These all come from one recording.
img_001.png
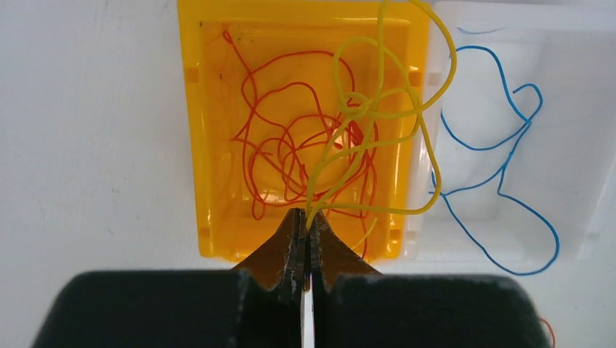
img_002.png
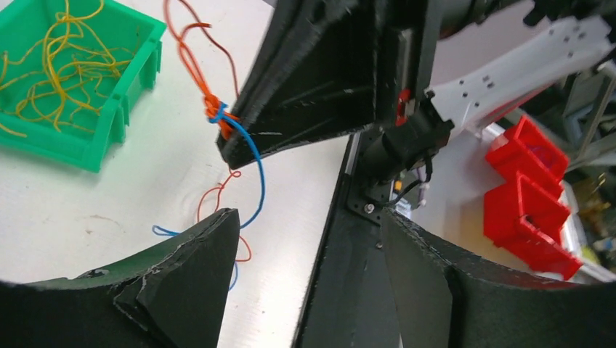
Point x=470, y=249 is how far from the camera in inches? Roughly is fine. 21 in
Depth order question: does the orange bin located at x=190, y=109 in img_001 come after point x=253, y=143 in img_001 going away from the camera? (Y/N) N
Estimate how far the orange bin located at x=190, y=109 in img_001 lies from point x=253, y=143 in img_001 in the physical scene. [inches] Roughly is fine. 3 in
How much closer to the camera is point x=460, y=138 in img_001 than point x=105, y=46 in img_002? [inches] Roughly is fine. 5 in
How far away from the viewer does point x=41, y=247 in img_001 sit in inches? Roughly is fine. 11 in
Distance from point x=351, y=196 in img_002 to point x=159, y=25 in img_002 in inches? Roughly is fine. 13 in
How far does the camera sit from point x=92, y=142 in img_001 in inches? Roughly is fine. 10 in
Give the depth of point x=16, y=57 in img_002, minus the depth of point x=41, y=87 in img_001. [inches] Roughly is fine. 3 in
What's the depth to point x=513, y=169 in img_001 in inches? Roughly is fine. 10 in
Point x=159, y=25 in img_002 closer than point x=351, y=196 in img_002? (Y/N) Y
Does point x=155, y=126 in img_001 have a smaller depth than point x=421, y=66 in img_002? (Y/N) N
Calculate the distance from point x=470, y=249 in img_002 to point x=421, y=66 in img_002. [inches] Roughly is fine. 19 in
